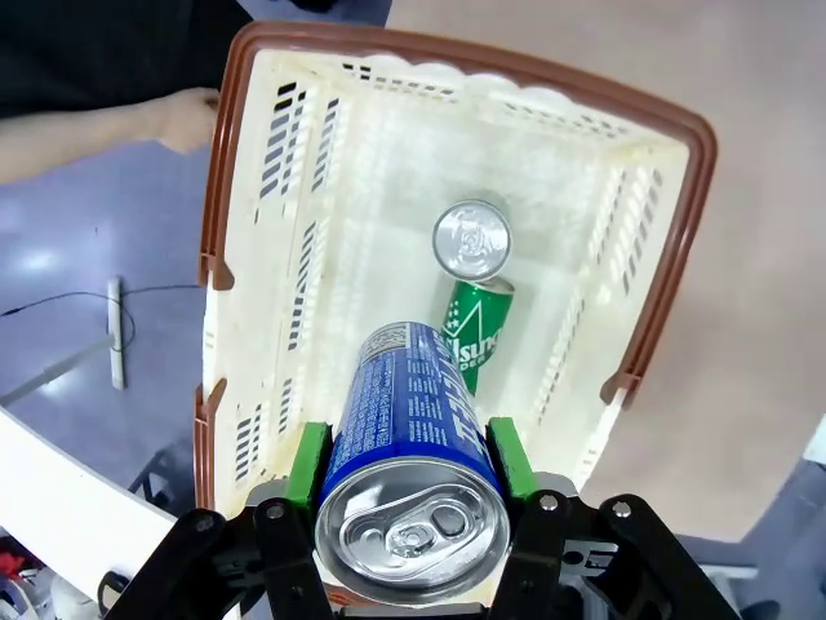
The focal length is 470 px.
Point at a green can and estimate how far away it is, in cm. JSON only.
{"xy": [476, 304], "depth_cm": 38.4}
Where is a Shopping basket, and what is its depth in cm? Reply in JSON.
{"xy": [691, 194], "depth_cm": 18.6}
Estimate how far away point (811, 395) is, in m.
0.385
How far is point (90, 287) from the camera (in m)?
1.633
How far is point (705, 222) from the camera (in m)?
0.367
